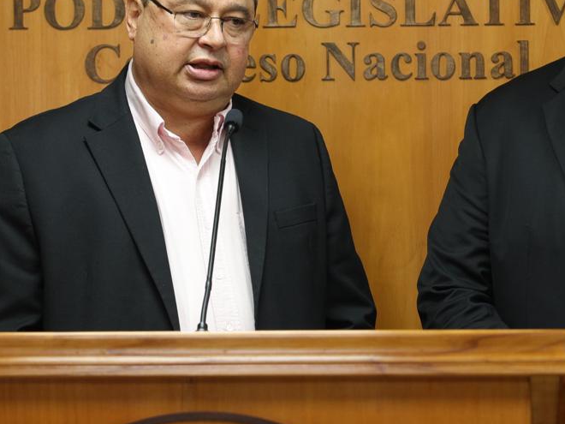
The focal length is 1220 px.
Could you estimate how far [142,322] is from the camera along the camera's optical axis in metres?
2.51

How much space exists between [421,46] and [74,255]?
109 centimetres

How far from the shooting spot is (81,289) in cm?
254

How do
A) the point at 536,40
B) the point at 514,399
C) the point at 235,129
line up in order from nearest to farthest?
1. the point at 514,399
2. the point at 235,129
3. the point at 536,40

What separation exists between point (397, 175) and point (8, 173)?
40.5 inches

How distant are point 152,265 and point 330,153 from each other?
0.80 m

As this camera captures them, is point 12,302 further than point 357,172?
No

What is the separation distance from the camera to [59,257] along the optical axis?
2543 mm

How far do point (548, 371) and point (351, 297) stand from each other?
1.16 metres

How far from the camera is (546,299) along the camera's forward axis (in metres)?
2.40

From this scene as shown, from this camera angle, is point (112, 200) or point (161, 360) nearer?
point (161, 360)

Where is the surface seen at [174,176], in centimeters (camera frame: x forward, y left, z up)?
(265, 23, 8)

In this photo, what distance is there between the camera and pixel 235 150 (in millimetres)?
2679

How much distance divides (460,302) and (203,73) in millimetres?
729

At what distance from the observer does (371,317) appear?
9.17ft

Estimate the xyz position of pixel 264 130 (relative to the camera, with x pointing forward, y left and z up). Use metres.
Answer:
(2.75, 0.04, 0.18)

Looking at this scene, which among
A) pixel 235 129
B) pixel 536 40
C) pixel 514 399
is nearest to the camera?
pixel 514 399

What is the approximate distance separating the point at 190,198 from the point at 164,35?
0.35 meters

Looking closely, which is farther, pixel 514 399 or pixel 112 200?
pixel 112 200

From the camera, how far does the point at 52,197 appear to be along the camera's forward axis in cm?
256

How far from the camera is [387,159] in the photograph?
313 cm

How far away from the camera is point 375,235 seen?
10.3ft

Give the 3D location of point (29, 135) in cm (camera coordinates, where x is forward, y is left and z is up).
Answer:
(262, 54, 16)
